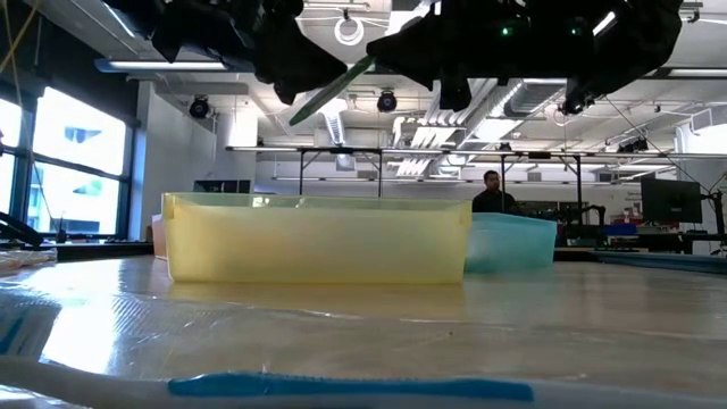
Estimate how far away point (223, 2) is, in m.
0.43
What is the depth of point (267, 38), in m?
0.37
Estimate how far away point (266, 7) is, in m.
0.39
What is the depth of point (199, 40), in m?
0.40
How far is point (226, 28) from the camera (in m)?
0.39
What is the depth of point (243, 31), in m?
0.33
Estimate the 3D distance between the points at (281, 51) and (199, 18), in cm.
10.1
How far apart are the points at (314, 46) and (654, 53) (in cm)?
32.0
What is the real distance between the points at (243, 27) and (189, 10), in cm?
12.0
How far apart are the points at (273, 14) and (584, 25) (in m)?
0.29
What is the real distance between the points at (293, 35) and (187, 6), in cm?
12.1
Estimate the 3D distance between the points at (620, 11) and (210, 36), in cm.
39.7
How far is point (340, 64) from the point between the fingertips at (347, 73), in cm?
1.8
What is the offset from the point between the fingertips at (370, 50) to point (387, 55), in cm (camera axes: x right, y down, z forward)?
1.7, 1.2, -1.9
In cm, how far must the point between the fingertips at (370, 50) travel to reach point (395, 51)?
3.5
